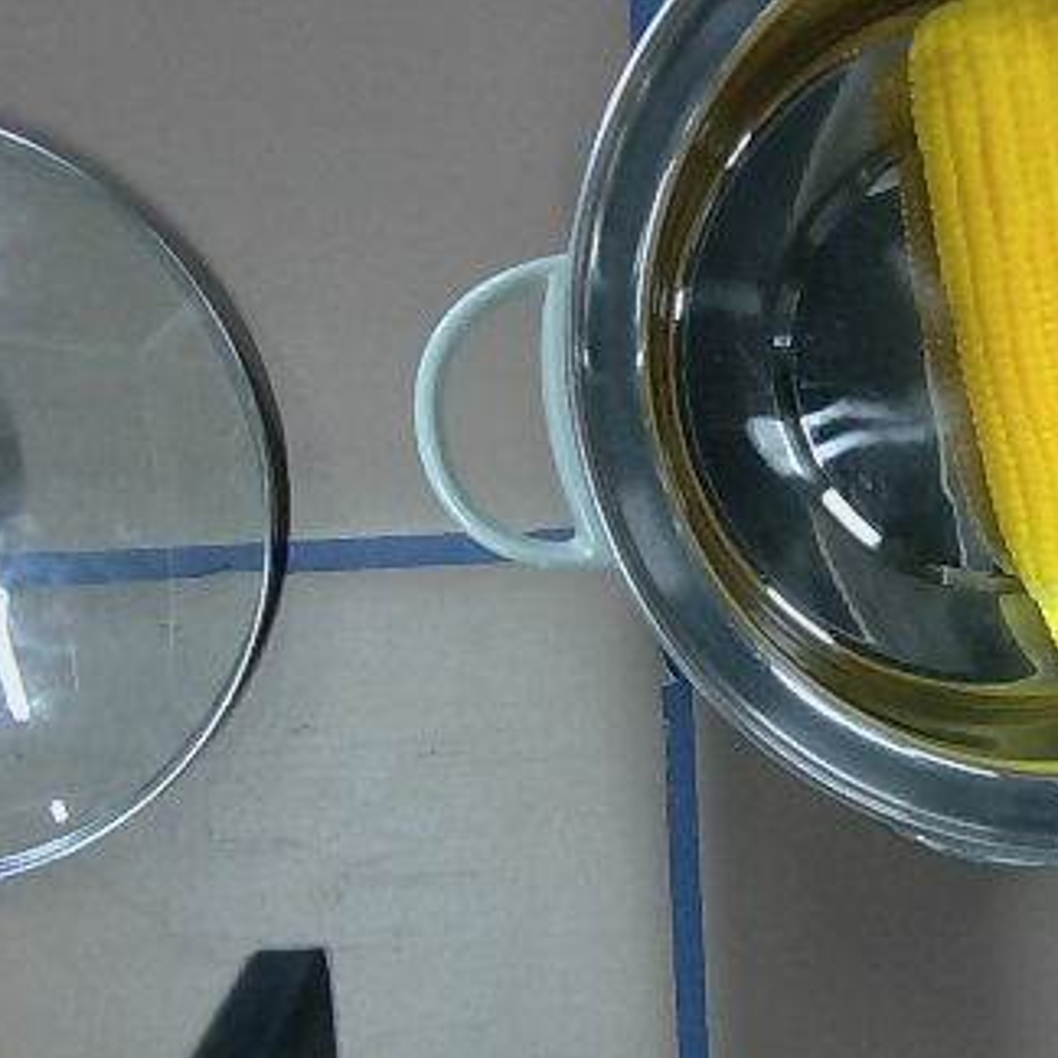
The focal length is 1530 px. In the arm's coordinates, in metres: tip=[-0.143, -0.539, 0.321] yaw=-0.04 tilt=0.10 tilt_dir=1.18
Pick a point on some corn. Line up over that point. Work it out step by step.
Corn: at (1013, 70)
Spot straight below the gripper: (721, 697)
Gap right in the image ≈ 0.072 m
Gap up in the image ≈ 0.145 m
Image right, in the arm's axes = (cos(yaw), sin(yaw)) = (cos(-0.04), sin(-0.04)) = (0.999, -0.040)
Image up, in the arm's axes = (-sin(yaw), cos(yaw)) = (0.040, 0.999)
Move = gap right × image right + gap up × image up = 0.072 × (0.999, -0.040) + 0.145 × (0.040, 0.999) = (0.078, 0.142) m
New position = tip + move = (-0.143, -0.539) + (0.078, 0.142) = (-0.065, -0.397) m
Length of the move = √(0.078² + 0.142²) = 0.162 m
Lined up before moving (within 0.02 m)? 0.162 ≥ 0.02, so no
